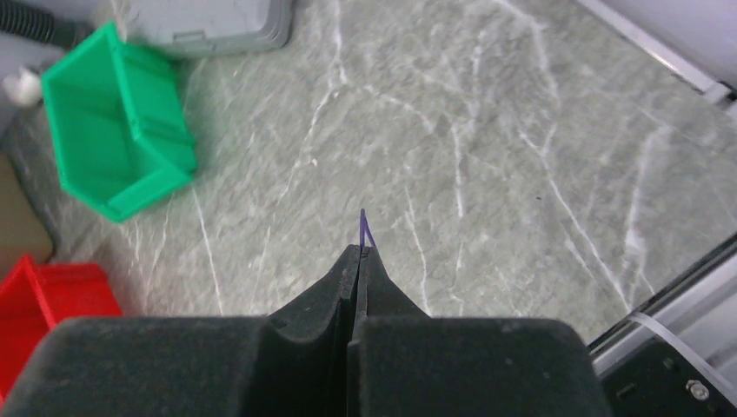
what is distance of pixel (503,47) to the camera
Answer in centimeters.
about 33 cm
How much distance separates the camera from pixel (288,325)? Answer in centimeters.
about 7 cm
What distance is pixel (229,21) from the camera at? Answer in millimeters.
about 379 mm
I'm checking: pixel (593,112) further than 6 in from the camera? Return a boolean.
true
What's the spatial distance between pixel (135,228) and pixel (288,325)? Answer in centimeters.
about 48 cm
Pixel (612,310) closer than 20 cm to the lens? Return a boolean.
false
